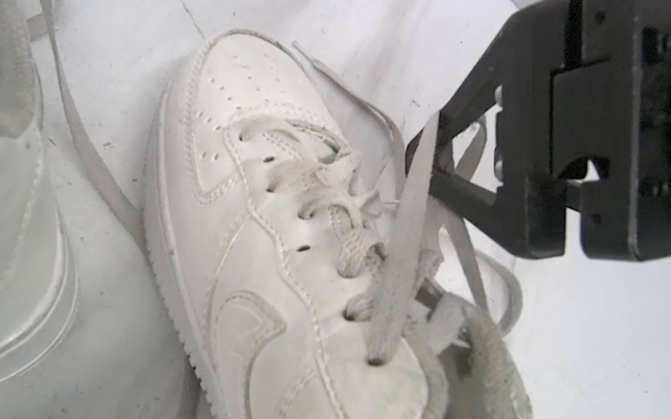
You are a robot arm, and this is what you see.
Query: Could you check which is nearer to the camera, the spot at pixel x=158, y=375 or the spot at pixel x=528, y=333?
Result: The spot at pixel x=158, y=375
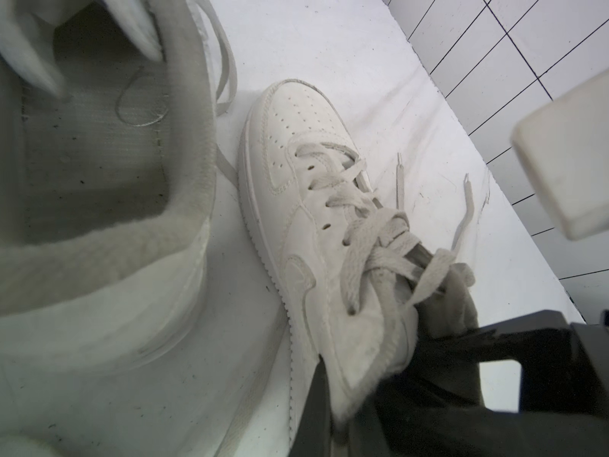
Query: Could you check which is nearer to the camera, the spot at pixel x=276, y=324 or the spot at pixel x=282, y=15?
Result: The spot at pixel x=276, y=324
